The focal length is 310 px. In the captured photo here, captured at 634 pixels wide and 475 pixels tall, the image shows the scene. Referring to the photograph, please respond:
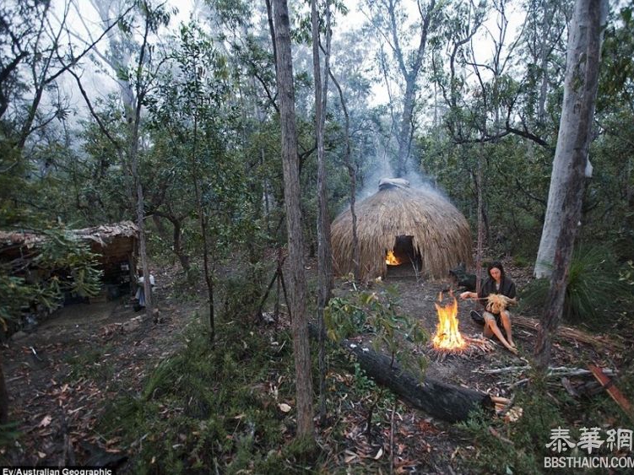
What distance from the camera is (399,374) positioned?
12.3 ft

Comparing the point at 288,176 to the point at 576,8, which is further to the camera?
the point at 576,8

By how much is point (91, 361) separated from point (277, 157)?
6.17 m

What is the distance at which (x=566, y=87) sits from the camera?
5.53m

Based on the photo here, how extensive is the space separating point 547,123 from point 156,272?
12.6 m

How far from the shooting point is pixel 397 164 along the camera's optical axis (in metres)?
16.1

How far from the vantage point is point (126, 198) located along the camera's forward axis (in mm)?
8360

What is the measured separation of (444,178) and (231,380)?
11533mm

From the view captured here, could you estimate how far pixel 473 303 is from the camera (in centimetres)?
653

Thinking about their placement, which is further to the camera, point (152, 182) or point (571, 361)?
point (152, 182)

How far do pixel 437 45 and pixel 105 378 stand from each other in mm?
10231

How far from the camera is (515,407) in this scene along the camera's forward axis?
3240 millimetres

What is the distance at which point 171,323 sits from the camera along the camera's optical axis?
6.51 metres

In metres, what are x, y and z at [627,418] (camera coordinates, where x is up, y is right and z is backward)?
(-1.60, 2.74, -2.60)

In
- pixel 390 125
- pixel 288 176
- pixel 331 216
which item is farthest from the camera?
pixel 390 125

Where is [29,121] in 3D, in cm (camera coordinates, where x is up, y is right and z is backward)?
(206, -509, -573)

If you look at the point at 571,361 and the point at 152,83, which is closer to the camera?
the point at 571,361

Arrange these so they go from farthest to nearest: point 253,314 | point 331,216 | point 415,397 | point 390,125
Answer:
1. point 390,125
2. point 331,216
3. point 253,314
4. point 415,397

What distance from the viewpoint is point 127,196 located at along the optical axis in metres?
8.25

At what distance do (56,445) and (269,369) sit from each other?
2.40 m

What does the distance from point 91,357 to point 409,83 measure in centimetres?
1617

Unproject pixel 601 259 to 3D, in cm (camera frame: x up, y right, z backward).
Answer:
(-38, 501, -521)

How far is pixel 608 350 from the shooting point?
13.3 ft
